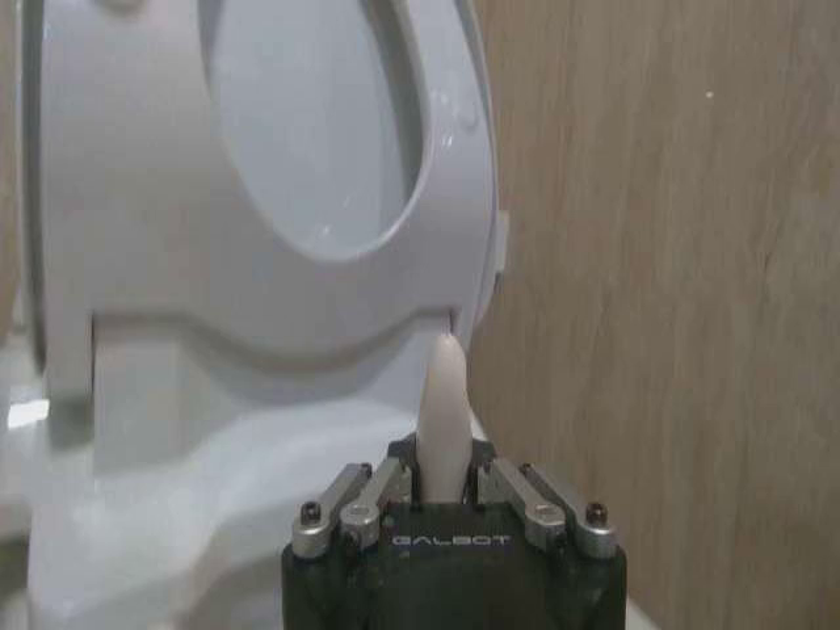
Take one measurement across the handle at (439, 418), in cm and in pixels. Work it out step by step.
Actual size ≈ 2.2 cm
Edges: (419, 418), (471, 418)
Size in pixels = 471 - 419 = 52 px
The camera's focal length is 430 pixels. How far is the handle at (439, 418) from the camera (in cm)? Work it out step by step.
Depth = focal length · actual size / size in pixels = 430 · 2.2 / 52 = 18.2 cm
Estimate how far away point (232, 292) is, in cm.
30.4
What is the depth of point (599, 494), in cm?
67.7
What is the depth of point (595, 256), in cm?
68.7
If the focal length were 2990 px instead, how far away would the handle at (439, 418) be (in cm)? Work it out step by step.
Depth = focal length · actual size / size in pixels = 2990 · 2.2 / 52 = 126.5 cm
